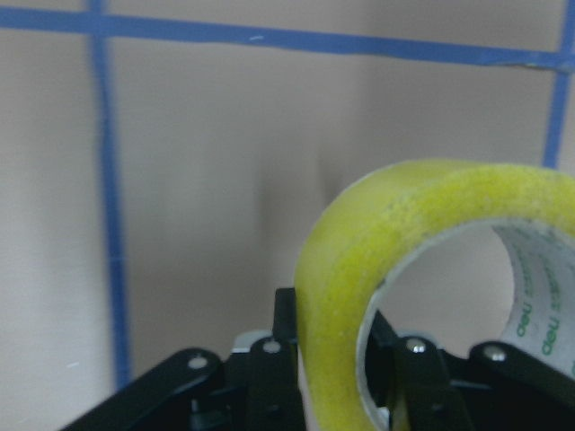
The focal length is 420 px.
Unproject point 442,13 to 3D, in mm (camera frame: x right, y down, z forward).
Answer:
(76, -103, 216)

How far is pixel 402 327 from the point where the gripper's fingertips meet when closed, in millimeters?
107

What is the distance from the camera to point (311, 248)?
135 mm

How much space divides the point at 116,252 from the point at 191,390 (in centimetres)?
14.0

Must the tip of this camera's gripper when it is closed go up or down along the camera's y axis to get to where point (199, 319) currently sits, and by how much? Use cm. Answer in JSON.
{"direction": "down", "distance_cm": 2.0}

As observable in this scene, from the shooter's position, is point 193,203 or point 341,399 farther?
point 193,203

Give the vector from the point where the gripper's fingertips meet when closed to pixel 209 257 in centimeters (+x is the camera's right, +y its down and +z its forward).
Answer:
(-5.8, -1.5, 6.9)

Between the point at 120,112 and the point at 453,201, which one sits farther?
the point at 120,112

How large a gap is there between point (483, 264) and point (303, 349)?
0.165 metres

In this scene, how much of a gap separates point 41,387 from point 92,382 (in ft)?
0.089

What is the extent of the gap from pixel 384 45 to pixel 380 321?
0.149m

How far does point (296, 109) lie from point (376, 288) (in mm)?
132

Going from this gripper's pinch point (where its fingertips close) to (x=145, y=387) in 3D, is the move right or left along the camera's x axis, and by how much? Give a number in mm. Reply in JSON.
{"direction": "left", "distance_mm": 46}

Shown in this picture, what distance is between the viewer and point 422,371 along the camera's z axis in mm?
101

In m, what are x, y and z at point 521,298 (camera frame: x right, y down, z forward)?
(0.089, 0.033, 0.165)

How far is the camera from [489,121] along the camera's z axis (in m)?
0.230

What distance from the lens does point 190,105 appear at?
0.692 ft

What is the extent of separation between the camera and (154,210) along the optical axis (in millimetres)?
219

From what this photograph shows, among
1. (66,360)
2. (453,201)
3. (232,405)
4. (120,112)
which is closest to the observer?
(232,405)

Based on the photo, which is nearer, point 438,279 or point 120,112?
point 120,112

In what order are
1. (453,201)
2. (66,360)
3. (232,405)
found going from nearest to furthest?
(232,405) → (453,201) → (66,360)

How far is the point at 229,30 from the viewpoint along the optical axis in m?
0.206

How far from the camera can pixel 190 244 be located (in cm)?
22.5

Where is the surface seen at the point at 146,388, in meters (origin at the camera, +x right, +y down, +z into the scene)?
(-0.034, 0.040, 0.096)

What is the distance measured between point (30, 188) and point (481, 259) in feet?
0.808

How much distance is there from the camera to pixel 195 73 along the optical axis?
8.20 inches

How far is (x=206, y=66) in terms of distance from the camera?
20.8 centimetres
